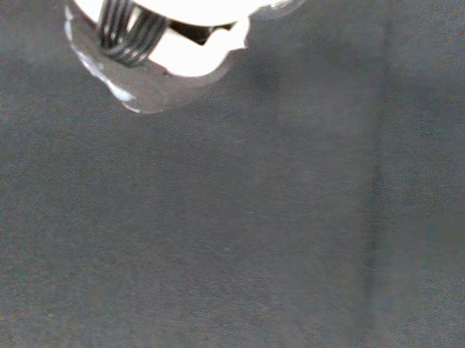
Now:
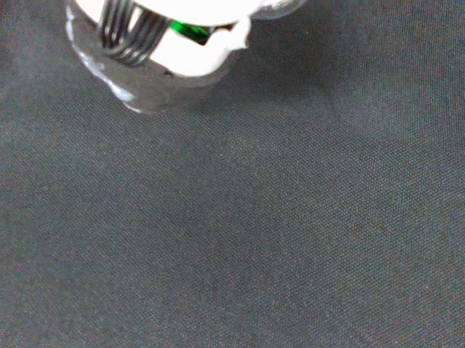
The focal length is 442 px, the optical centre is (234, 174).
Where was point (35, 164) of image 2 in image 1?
out of view
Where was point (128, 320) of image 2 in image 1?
[29, 235]
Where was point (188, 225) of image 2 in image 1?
[77, 166]
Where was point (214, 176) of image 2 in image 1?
[99, 129]
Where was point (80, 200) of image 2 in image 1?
out of view
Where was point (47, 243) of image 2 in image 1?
out of view
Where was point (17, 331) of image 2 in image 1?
out of view
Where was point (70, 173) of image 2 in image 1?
out of view
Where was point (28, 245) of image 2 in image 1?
out of view
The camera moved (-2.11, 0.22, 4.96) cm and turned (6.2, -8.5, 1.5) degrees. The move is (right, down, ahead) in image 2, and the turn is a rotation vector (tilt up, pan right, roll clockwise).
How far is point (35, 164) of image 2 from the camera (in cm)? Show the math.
In image 1: out of view, so can't triangulate
Depth ≈ 13.9 cm
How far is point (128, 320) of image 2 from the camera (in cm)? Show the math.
In image 1: (29, 235)
Lens distortion: small
Without the rotation = (29, 235) rotated by (-6.2, 8.5, -1.5) degrees = (103, 284)
Parallax in y = 284 − 320 = -36 px
Pixels from centre = 284 − 174 = 110 px
Depth = (focal length × move down − pixels from centre × move ahead) / parallax = (442 × 0.22 − 110 × 4.96) / (-36) = (97.24 − 545.6) / (-36) = -448.36 / (-36) = 12.5 cm
